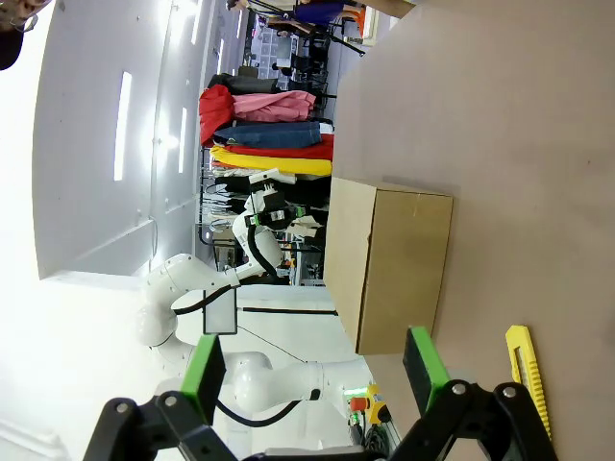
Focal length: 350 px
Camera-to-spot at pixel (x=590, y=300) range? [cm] 16 cm
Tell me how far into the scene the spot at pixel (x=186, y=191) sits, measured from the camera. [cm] 571 cm
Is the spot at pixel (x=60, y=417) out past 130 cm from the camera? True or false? True
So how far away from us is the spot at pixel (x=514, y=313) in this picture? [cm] 23 cm
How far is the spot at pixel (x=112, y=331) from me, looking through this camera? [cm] 181 cm
